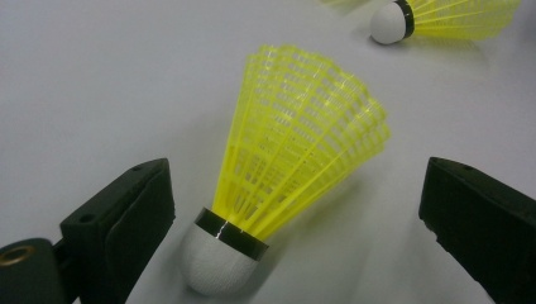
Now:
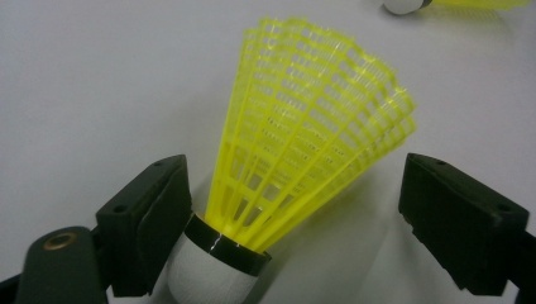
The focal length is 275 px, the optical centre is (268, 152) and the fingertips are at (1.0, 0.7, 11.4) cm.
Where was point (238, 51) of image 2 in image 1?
[242, 75]
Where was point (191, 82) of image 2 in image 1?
[200, 103]
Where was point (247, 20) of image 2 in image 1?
[250, 49]
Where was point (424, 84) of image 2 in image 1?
[408, 103]
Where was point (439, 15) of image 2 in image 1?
[421, 45]
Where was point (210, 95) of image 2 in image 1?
[217, 113]
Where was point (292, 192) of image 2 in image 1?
[285, 186]
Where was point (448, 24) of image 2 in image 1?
[429, 52]
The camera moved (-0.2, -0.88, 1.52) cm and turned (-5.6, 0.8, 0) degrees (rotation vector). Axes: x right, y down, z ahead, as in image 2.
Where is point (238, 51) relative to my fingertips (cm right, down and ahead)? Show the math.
In image 1: (242, 75)
Lens distortion: small
Without the rotation = (242, 75) rotated by (5.6, -0.8, 0) degrees = (237, 45)
Disparity in y = 45 − 51 = -6 px, too small to triangulate
Depth by eye ≈ 15.5 cm
Right of the camera = (x − centre x) × depth ÷ focal length = (238 − 268) × 15.5 ÷ 275 = -1.7 cm
Down from the camera = (y − centre y) × depth ÷ focal length = (51 − 152) × 15.5 ÷ 275 = -5.7 cm
From the fingertips = (right, down, depth) − fingertips = (-1.7, -5.7, 15.5) − (1.0, 0.7, 11.4) = (-2.7, -6.4, 4.1) cm
Between the fingers? no
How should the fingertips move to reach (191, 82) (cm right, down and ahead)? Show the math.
In image 1: (200, 103)
Lens distortion: small
Without the rotation = (200, 103) rotated by (5.6, -0.8, 0) degrees = (194, 74)
Disparity in y = 74 − 82 = -8 px, too small to triangulate
Depth by eye ≈ 14.1 cm
Right of the camera = (x − centre x) × depth ÷ focal length = (191 − 268) × 14.1 ÷ 275 = -3.9 cm
Down from the camera = (y − centre y) × depth ÷ focal length = (82 − 152) × 14.1 ÷ 275 = -3.6 cm
From the fingertips = (right, down, depth) − fingertips = (-3.9, -3.6, 14.1) − (1.0, 0.7, 11.4) = (-4.9, -4.3, 2.7) cm
Between the fingers? no
